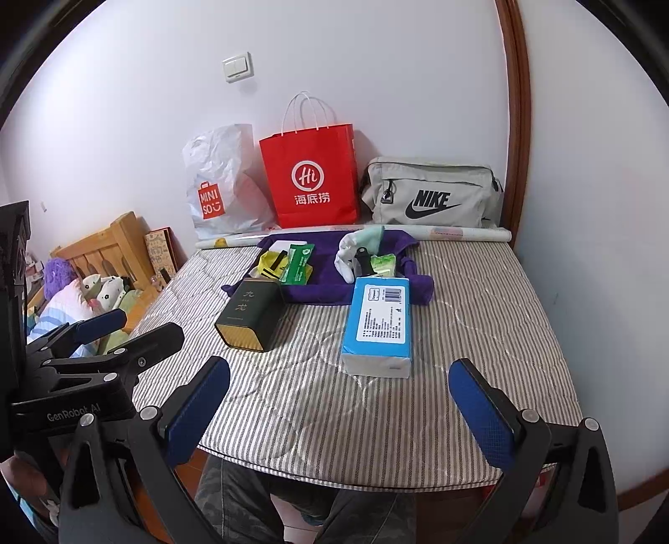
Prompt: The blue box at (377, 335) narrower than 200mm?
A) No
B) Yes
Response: B)

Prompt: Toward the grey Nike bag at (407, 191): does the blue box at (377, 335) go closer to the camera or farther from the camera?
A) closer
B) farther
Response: B)

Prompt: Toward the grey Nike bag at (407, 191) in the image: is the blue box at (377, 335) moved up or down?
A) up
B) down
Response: A)

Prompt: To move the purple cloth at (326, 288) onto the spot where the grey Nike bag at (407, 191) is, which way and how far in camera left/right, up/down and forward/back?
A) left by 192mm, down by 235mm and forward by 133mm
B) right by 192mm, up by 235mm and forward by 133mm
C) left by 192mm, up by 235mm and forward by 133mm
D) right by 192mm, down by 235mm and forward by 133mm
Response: B)

